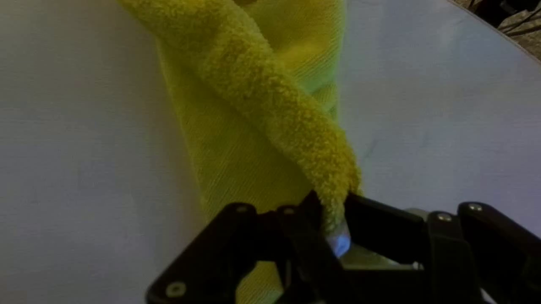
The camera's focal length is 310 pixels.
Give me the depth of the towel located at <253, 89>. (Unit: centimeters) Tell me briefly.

It's about 16 cm away.

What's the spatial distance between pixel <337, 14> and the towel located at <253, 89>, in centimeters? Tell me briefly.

Best guess: 8 cm.

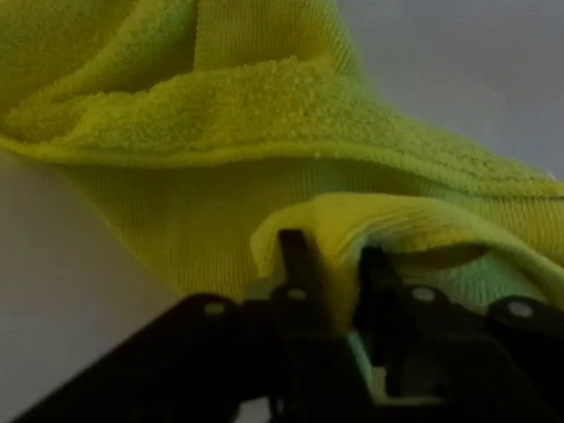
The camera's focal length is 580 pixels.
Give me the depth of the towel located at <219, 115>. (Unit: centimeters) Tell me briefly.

It's about 20 cm away.

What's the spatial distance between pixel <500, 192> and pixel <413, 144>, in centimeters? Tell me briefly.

Best guess: 3 cm.

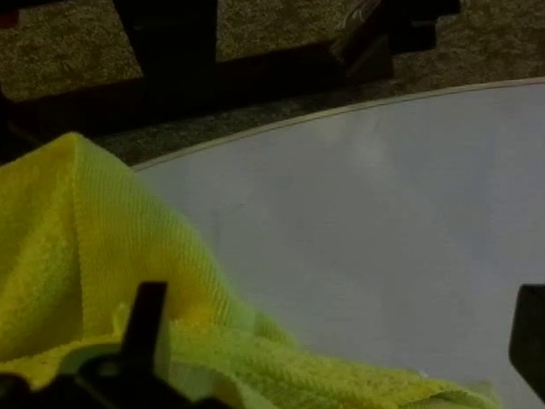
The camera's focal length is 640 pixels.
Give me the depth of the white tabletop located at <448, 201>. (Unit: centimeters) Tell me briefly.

It's about 28 cm away.

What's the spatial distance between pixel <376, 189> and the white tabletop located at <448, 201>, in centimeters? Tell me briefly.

Best guess: 3 cm.

